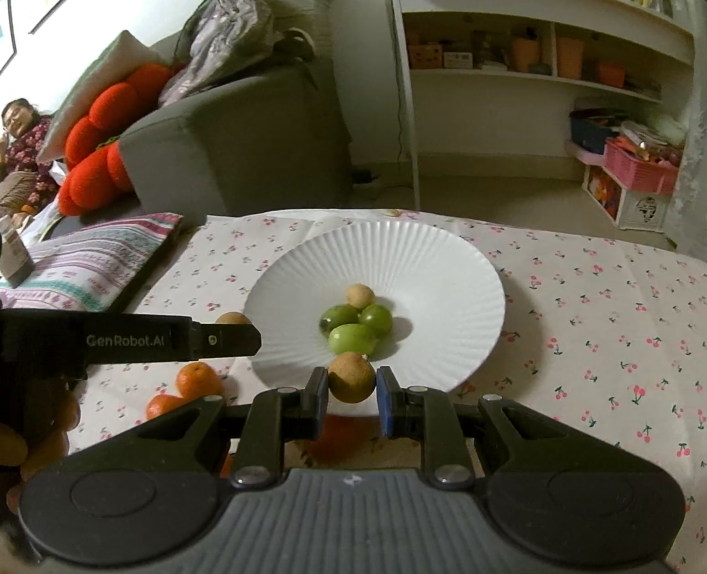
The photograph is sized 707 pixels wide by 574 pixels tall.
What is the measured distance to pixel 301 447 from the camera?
198 millimetres

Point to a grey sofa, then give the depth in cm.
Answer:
[226, 137], 45.8 cm

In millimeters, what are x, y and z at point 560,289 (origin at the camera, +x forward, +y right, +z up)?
(293, 206, -1)

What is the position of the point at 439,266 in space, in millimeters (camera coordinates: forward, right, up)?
(299, 78, 19)

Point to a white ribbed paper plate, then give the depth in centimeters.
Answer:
(445,278), 29.0 centimeters

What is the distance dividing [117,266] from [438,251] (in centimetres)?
40.5

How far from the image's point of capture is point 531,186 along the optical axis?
113.6 centimetres

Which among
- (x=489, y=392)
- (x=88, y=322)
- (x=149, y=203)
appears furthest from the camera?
(x=149, y=203)

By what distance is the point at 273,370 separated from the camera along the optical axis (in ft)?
0.752

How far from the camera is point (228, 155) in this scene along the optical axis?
46.7 centimetres

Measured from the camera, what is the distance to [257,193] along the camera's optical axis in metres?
0.551

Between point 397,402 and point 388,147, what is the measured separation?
122.1cm

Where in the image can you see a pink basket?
[637,168]

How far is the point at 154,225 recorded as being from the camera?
44.9cm

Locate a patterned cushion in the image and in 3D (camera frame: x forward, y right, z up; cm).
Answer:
[94, 260], at (37.3, -36.2, 4.1)

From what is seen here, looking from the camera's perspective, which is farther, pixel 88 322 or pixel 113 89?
pixel 113 89

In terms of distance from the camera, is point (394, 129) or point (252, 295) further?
point (394, 129)

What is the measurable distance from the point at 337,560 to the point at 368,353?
21.8 cm

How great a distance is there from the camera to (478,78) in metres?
0.993

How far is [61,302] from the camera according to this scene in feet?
1.009

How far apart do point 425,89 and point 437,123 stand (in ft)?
0.457
